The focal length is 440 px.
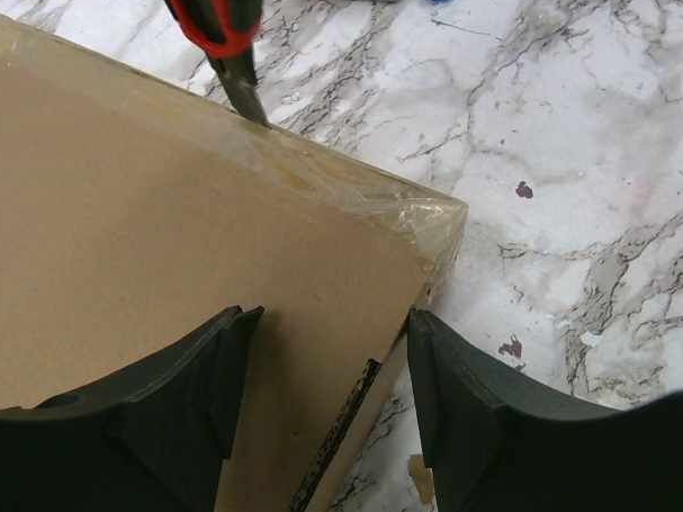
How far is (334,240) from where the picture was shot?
0.160 metres

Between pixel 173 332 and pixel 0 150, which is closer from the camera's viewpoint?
pixel 173 332

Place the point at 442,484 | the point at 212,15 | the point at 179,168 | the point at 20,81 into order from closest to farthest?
the point at 442,484 < the point at 212,15 < the point at 179,168 < the point at 20,81

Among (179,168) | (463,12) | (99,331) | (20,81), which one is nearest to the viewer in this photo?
(99,331)

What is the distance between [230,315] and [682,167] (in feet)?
0.726

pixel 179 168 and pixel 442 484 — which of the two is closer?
pixel 442 484

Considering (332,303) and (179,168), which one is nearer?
(332,303)

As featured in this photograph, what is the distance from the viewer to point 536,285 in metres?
0.201

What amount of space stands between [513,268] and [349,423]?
0.112m

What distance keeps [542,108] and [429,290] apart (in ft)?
0.451

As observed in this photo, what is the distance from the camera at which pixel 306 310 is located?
0.498 feet

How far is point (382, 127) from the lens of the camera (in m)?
0.244

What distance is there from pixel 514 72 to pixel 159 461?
0.252 metres

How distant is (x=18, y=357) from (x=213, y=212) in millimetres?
86

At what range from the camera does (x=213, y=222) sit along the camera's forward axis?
168 mm

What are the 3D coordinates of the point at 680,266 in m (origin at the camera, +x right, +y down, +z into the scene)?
(0.152, 0.005, 0.193)

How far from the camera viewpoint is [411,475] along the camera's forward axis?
0.594 feet

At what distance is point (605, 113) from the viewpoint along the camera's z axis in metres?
0.226

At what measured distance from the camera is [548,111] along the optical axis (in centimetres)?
23.1

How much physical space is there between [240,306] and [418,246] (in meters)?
0.064

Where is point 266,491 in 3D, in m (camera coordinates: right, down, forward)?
(-0.023, 0.071, 0.132)

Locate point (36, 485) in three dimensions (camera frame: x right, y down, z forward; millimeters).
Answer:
(-36, 27, 52)

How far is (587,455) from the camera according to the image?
0.045 m
